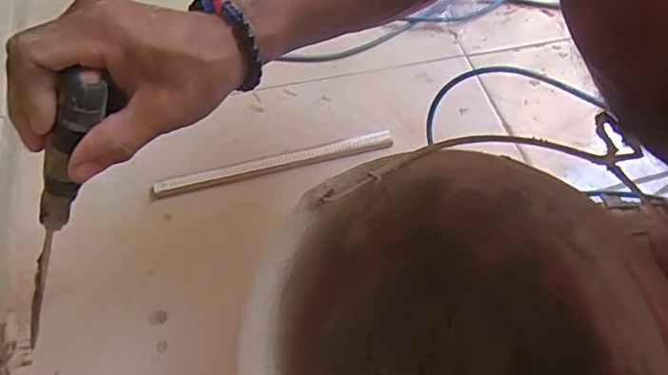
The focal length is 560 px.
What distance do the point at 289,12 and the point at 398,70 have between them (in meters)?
0.300

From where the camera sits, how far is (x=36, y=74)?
26.1cm

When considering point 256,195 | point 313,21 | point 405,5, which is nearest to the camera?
point 313,21

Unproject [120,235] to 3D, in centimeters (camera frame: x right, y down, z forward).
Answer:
(-19.2, 4.3, 50.0)

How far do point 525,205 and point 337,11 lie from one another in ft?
0.584

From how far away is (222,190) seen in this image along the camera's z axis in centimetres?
52.5

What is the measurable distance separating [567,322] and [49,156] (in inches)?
13.11

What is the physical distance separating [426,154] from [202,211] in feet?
0.792

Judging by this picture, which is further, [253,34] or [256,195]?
[256,195]

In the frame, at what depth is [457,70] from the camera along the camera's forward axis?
631 millimetres

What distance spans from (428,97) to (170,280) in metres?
0.326

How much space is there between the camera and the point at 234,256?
1.635ft

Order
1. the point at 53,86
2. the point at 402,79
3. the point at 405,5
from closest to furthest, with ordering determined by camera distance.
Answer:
the point at 53,86
the point at 405,5
the point at 402,79

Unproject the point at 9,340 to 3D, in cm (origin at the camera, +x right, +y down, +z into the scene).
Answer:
(-26.1, 12.3, 44.7)

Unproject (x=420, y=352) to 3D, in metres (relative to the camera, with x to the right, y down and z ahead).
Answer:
(0.060, 0.115, 0.388)

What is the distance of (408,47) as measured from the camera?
63.1cm

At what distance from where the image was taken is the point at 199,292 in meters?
0.478

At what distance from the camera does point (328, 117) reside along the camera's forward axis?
577 mm

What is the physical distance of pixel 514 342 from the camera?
38.6 cm

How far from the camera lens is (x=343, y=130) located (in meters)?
0.564

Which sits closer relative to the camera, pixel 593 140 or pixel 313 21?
pixel 313 21

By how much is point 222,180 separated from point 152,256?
0.309 feet
